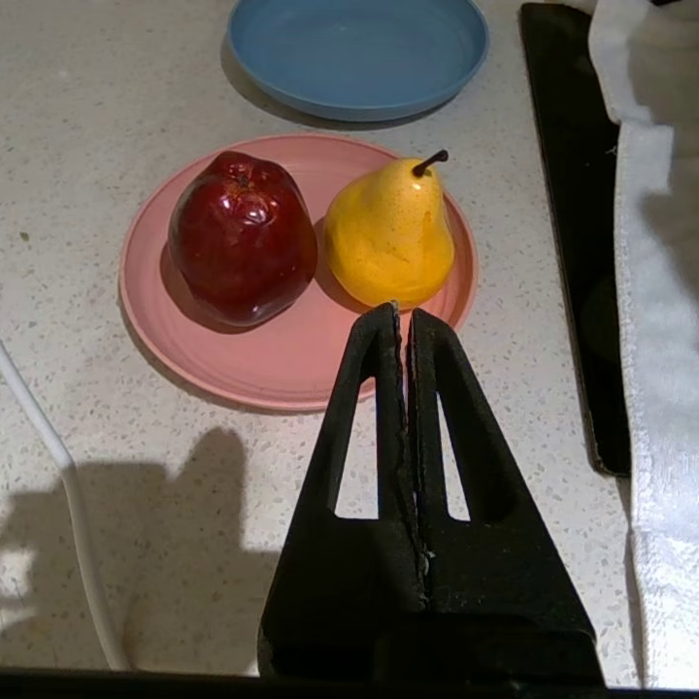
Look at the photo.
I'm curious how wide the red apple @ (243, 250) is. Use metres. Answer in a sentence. From the image, the width of the red apple @ (243, 250) is estimated at 0.069m.
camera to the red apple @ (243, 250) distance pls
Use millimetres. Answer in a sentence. The z-distance from the camera to the red apple @ (243, 250) is 292mm.
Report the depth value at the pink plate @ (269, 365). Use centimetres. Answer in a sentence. Measured from the camera, the pink plate @ (269, 365) is 33.8cm away.
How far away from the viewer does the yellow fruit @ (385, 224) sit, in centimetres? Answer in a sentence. The camera sees the yellow fruit @ (385, 224) at a depth of 30.8cm.
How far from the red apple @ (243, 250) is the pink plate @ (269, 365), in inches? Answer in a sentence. The pink plate @ (269, 365) and the red apple @ (243, 250) are 2.8in apart.
